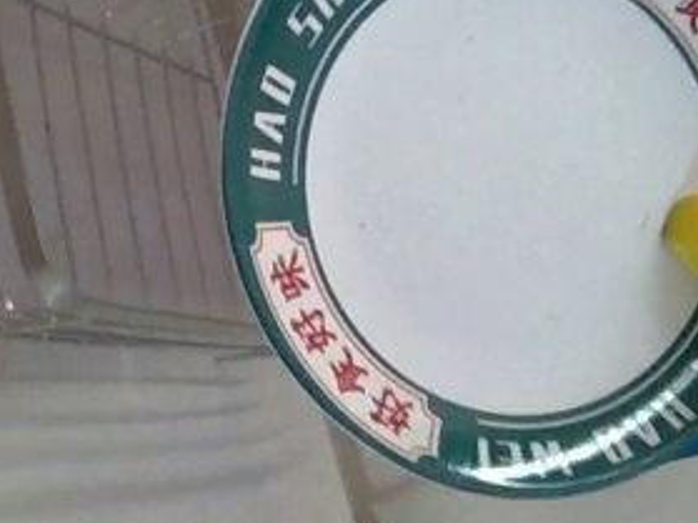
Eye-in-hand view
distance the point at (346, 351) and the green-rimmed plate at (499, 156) About 7.7 cm
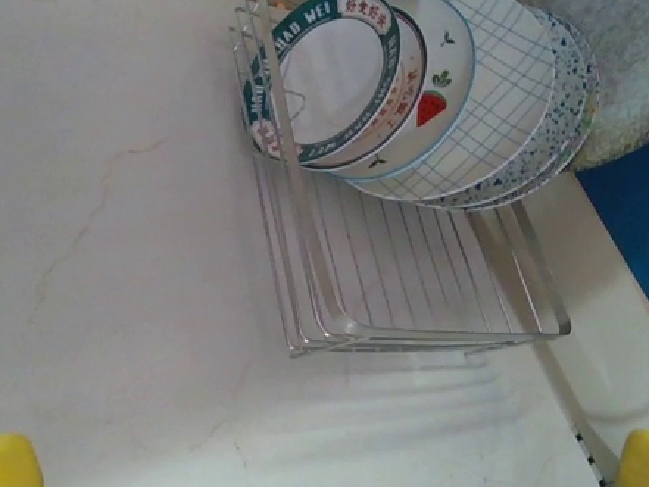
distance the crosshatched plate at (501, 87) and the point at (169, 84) About 32.6 cm
